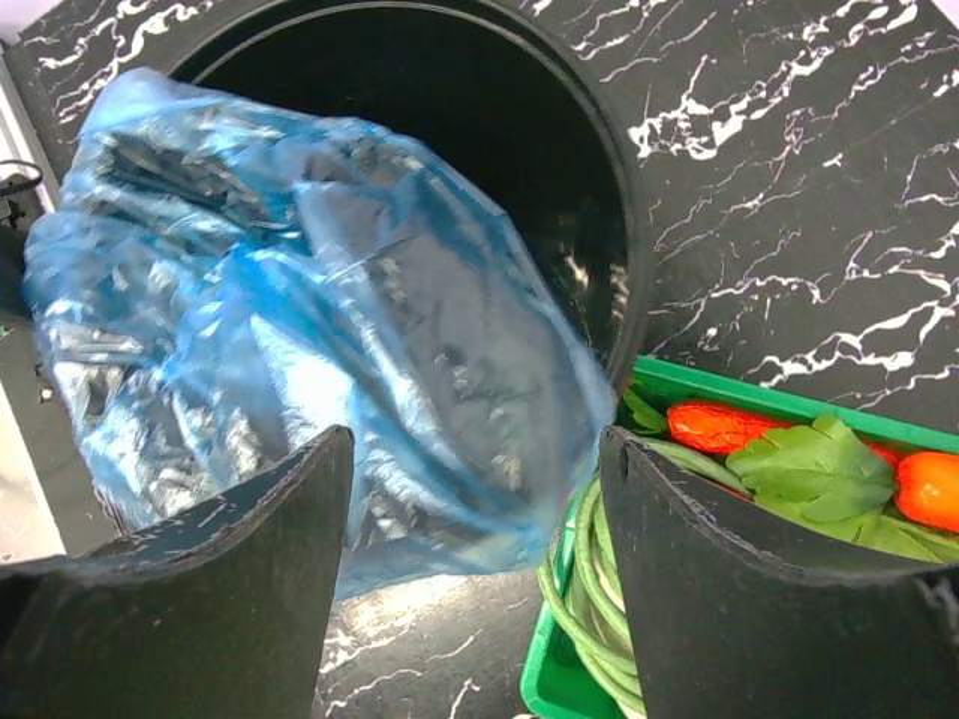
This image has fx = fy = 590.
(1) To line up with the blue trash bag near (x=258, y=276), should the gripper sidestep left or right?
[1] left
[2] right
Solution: [1] left
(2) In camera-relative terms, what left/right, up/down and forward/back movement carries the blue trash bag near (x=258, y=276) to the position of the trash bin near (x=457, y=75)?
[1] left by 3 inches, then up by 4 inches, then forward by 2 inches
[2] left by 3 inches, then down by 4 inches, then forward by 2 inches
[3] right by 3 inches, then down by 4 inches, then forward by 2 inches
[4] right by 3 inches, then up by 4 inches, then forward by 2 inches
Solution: [4] right by 3 inches, then up by 4 inches, then forward by 2 inches
